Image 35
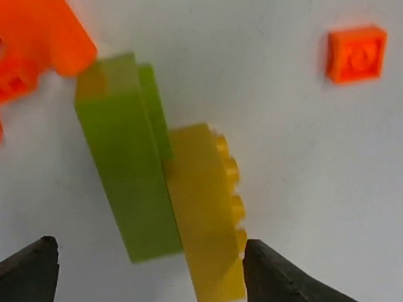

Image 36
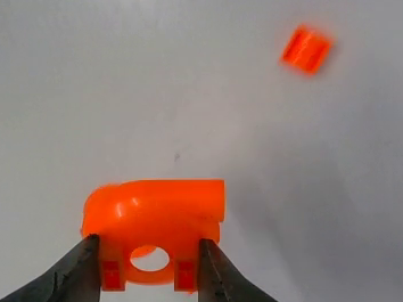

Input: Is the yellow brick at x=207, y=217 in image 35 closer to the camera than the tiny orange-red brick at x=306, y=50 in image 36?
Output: yes
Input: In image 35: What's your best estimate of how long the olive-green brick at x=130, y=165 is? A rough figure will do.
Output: 3 inches
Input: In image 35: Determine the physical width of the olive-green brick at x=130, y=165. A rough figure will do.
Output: 1 inch
